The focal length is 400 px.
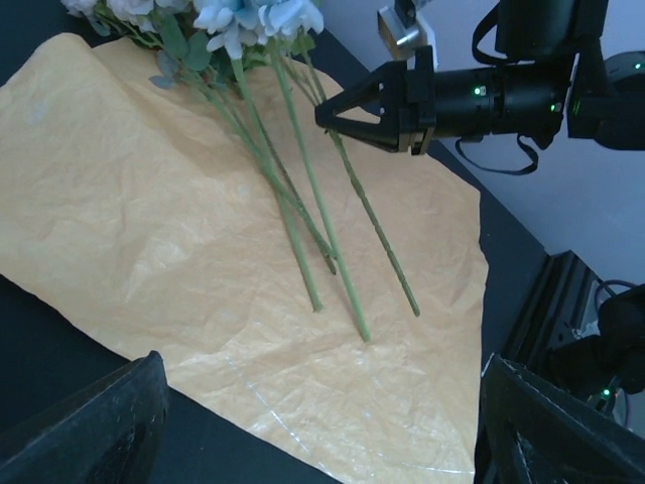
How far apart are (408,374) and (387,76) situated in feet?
0.913

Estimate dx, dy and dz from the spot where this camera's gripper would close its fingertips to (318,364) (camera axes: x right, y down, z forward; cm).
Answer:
(-0.5, 7.3, 25.7)

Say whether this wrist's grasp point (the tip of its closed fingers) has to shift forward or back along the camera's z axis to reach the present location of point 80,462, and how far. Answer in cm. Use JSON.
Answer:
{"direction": "back", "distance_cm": 3.3}

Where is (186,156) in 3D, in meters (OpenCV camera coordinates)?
(-0.134, -0.086, 0.384)

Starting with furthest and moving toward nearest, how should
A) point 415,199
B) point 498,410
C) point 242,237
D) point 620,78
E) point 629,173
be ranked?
1. point 629,173
2. point 415,199
3. point 242,237
4. point 620,78
5. point 498,410

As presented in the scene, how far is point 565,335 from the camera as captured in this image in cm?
55.1

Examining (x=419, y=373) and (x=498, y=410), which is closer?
(x=498, y=410)

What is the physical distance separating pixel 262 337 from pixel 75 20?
420 millimetres

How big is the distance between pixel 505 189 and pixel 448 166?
0.149 metres

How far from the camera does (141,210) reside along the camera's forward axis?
1.115 feet

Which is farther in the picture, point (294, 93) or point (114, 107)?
point (294, 93)

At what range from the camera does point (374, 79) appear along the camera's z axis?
13.19 inches

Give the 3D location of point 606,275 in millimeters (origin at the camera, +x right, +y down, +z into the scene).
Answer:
(514, 56, 714)

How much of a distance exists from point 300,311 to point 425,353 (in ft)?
0.478

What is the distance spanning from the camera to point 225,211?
15.53 inches

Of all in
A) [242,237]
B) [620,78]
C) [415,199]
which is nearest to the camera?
[620,78]

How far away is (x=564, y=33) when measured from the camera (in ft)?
0.922

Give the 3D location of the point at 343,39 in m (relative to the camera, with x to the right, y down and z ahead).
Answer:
(0.039, -0.428, 0.821)

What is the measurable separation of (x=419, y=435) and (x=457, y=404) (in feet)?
0.196

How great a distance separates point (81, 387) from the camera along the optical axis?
0.854 ft

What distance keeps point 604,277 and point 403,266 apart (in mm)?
483

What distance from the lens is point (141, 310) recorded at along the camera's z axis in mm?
304

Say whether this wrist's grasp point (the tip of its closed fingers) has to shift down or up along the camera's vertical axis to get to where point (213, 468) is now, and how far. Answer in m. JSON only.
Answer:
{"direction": "down", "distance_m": 0.122}

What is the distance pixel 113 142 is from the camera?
354 mm

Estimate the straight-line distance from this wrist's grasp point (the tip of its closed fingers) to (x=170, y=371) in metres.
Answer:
0.233

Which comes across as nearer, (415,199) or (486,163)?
(415,199)

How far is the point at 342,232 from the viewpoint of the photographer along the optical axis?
0.461 metres
